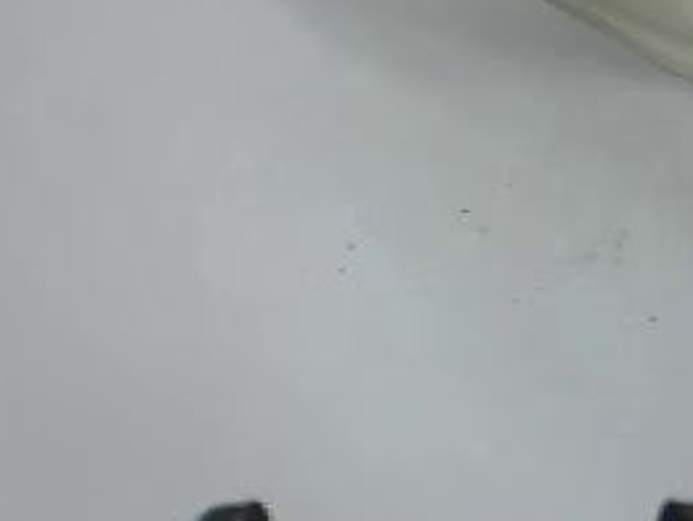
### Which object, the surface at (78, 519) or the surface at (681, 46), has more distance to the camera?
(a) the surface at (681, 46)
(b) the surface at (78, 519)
(a) the surface at (681, 46)

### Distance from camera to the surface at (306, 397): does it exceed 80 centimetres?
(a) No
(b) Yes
(a) No

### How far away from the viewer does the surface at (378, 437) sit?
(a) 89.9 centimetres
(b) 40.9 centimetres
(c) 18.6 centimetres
(b) 40.9 centimetres

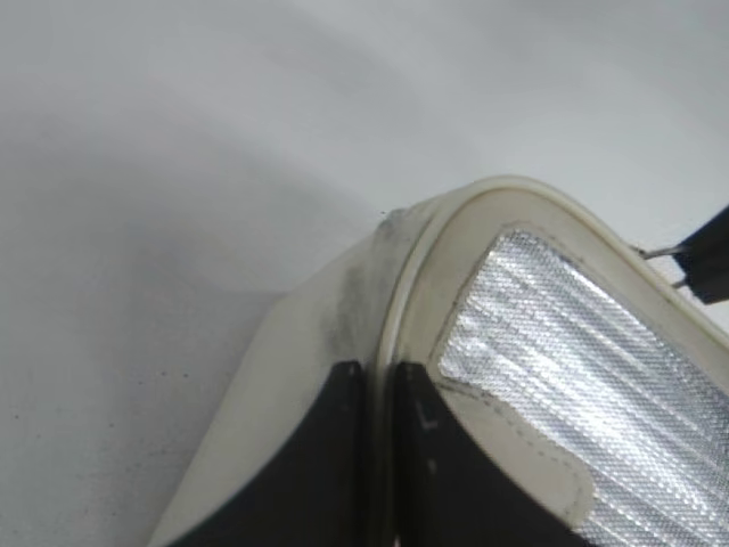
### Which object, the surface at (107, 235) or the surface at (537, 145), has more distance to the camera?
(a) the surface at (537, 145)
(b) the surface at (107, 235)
(a) the surface at (537, 145)

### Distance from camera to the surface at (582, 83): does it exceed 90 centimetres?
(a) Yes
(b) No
(b) No

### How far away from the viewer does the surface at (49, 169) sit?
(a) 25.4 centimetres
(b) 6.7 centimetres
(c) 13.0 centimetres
(a) 25.4 centimetres

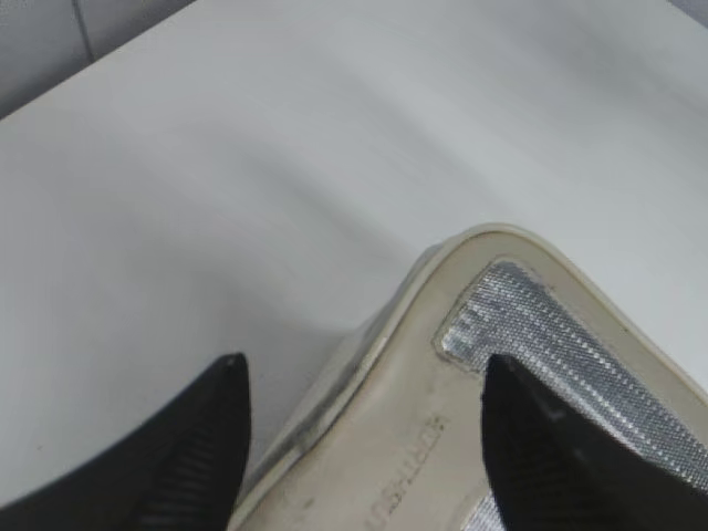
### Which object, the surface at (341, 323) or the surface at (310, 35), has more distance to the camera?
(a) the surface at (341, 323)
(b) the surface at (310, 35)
(b) the surface at (310, 35)

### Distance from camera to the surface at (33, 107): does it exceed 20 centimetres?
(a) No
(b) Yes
(b) Yes

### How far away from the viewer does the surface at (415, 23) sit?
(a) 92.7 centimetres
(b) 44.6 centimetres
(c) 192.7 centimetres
(b) 44.6 centimetres

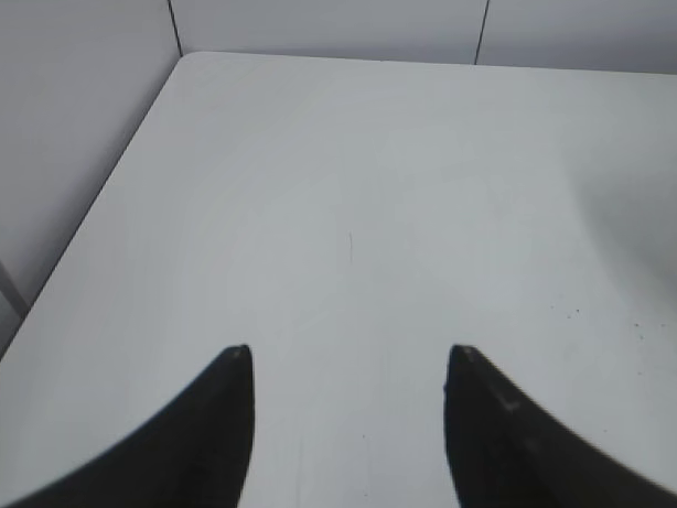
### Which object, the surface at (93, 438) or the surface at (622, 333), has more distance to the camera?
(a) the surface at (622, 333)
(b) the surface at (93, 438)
(a) the surface at (622, 333)

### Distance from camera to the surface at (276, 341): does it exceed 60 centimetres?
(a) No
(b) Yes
(a) No

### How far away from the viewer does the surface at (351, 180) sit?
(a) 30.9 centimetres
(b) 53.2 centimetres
(b) 53.2 centimetres

